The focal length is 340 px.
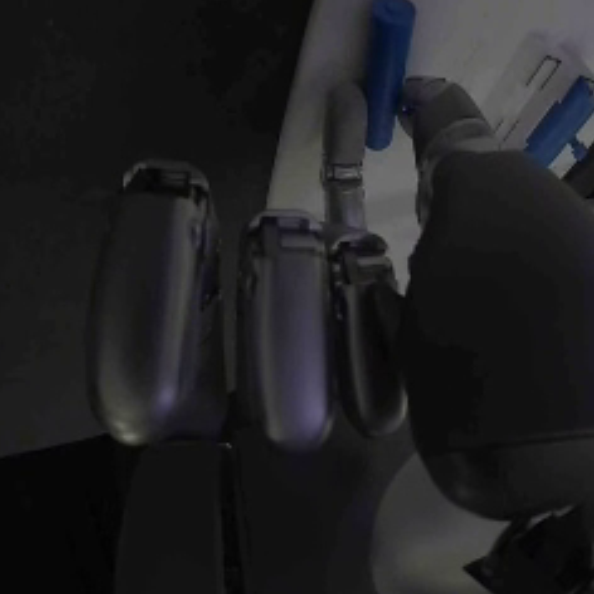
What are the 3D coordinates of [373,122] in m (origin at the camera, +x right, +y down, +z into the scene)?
(0.027, -0.052, 0.117)

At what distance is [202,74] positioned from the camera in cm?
9.6

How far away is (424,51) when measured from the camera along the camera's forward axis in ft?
0.34

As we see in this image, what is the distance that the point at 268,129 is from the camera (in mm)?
122

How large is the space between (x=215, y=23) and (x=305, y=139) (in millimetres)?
55

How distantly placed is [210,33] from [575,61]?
0.585 feet

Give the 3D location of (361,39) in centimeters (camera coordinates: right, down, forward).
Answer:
(1.8, -6.6, 9.5)

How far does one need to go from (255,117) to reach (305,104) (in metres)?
0.02

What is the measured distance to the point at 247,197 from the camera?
15.0cm

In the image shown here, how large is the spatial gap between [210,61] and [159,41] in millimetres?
16

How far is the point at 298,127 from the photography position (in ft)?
0.40

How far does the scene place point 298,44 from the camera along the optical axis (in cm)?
9.5

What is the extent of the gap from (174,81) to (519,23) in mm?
138

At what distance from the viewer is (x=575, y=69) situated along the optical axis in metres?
0.12

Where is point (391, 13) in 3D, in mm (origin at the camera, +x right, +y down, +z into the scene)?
(24, -63, 78)

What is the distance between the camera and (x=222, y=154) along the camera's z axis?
0.412 ft

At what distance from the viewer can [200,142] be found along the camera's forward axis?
0.12 m
